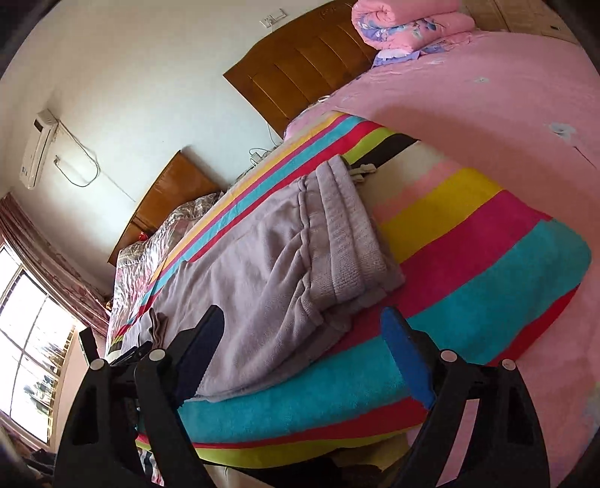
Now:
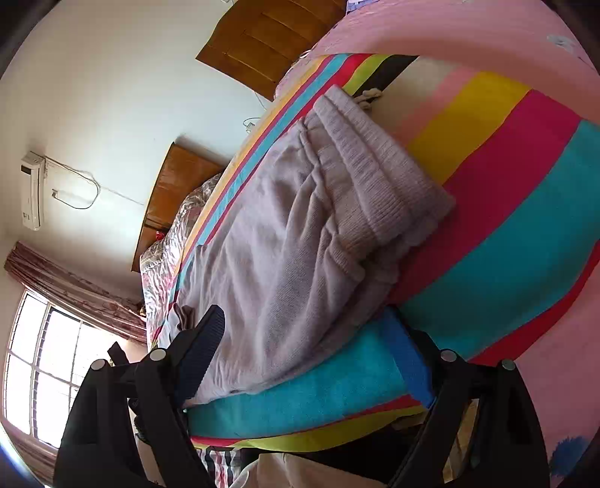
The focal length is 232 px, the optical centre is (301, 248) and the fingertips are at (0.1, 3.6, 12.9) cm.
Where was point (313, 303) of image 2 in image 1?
[281, 335]
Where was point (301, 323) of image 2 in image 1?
[269, 347]
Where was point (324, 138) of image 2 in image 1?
[317, 203]
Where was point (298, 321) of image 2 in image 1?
[266, 346]
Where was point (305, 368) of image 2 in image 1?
[263, 386]
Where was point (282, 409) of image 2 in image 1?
[235, 419]
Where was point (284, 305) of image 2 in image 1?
[257, 331]
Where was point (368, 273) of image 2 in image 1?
[326, 321]
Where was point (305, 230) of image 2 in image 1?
[286, 278]
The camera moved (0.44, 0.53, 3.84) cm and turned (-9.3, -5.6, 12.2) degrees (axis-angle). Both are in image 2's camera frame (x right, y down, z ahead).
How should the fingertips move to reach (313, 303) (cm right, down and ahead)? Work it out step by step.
Same point in image 1: (281, 335)
Lens distortion: small
Corrected for the turn = (281, 335) rotated by (9.3, 5.6, -12.2) degrees = (318, 294)
Shift in y = 294 − 303 = -9 px, too small to triangulate
Depth ≈ 11.8 cm
Right of the camera = (x − centre x) × depth ÷ focal length = (313 − 301) × 11.8 ÷ 232 = 0.6 cm
Down from the camera = (y − centre y) × depth ÷ focal length = (303 − 248) × 11.8 ÷ 232 = 2.8 cm
From the fingertips = (right, down, depth) − fingertips = (0.6, 2.8, 11.8) − (0.1, 3.6, 12.9) = (0.5, -0.8, -1.1) cm
If I closed now, would that point be between the fingertips? maybe
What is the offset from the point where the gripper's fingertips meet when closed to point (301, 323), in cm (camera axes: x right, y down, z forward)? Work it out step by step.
Same point in image 1: (269, 347)
Lens distortion: too large to triangulate
Depth ≈ 12.6 cm
Right of the camera = (x − centre x) × depth ÷ focal length = (301 − 301) × 12.6 ÷ 232 = 0.0 cm
Down from the camera = (y − centre y) × depth ÷ focal length = (323 − 248) × 12.6 ÷ 232 = 4.1 cm
From the fingertips = (right, down, depth) − fingertips = (0.0, 4.1, 12.6) − (0.1, 3.6, 12.9) = (-0.1, 0.5, -0.3) cm
If I closed now, would that point be between the fingertips? yes
